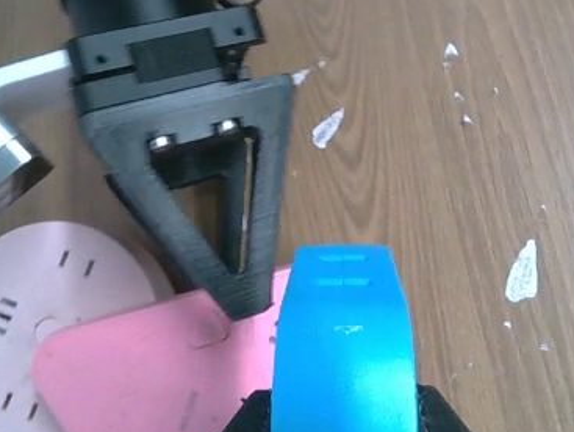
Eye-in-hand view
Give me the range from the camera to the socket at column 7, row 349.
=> 28.0 centimeters
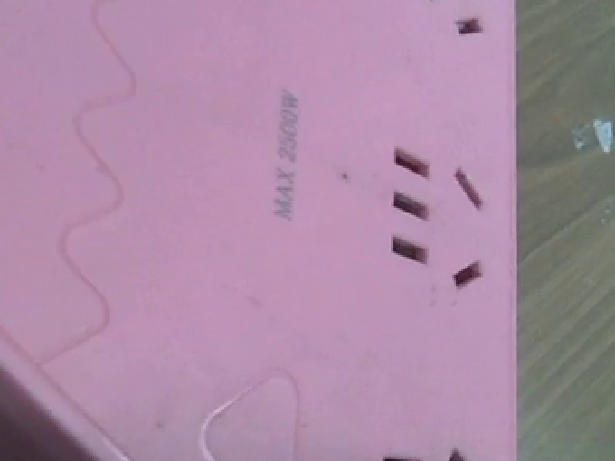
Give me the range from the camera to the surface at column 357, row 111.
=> 9.6 centimeters
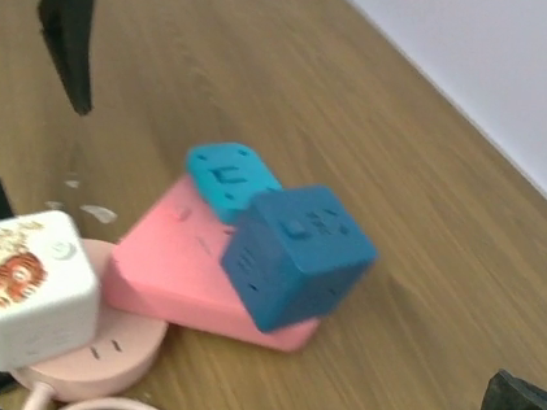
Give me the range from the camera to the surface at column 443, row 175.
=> 52.2 centimeters
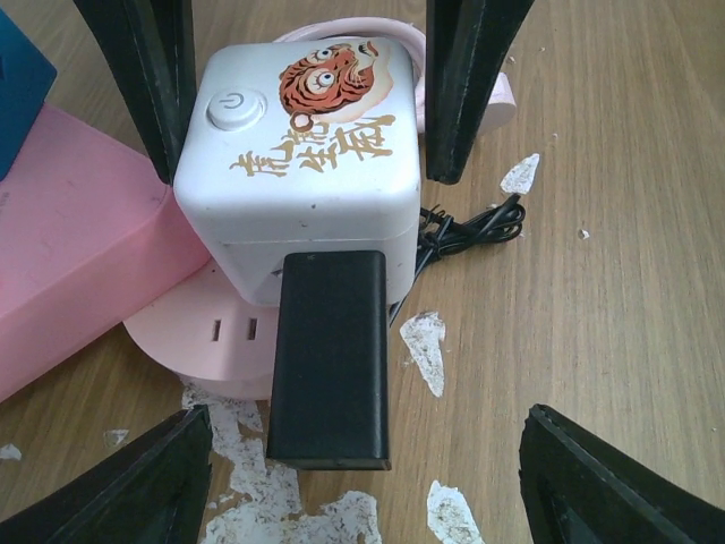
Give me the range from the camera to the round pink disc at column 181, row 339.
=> 15.0 centimeters
